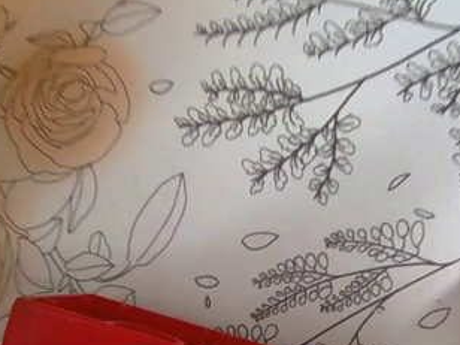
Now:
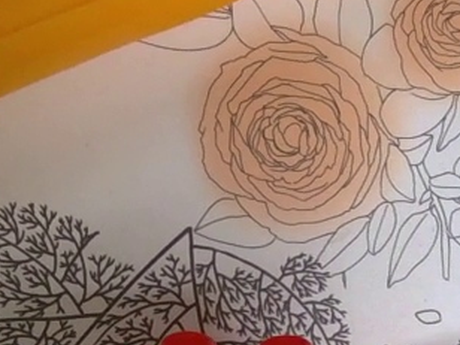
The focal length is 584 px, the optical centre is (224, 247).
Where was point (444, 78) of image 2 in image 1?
[64, 155]
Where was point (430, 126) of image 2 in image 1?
[58, 209]
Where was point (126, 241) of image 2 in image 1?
out of view
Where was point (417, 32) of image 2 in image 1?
[29, 115]
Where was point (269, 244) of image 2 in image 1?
out of view
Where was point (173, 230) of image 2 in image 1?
out of view
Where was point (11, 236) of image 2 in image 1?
out of view
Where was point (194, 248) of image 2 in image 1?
out of view
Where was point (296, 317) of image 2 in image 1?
out of view
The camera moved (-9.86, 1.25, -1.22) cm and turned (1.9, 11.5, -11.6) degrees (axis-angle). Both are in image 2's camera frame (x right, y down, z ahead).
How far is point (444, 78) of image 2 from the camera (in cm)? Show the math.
In image 1: (64, 155)
Lens distortion: small
Corrected for the turn = (64, 155) rotated by (-1.9, -11.5, 11.6) degrees = (-47, 124)
Parallax in x = -47 - 444 = -491 px
Pixels from centre = -47 - 224 = -271 px
Depth = (focal length · move right - pixels from centre · move ahead) / parallax = (584 · (-9.86) - (-271) · (-1.22)) / (-491) = (-5758.24 - 330.62) / (-491) = -6088.86 / (-491) = 12.4 cm
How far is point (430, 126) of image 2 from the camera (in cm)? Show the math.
In image 1: (58, 209)
Lens distortion: small
Corrected for the turn = (58, 209) rotated by (-1.9, -11.5, 11.6) degrees = (-66, 178)
Parallax in x = -66 - 430 = -496 px
Pixels from centre = -66 - 224 = -290 px
Depth = (focal length · move right - pixels from centre · move ahead) / parallax = (584 · (-9.86) - (-290) · (-1.22)) / (-496) = (-5758.24 - 353.8) / (-496) = -6112.04 / (-496) = 12.3 cm
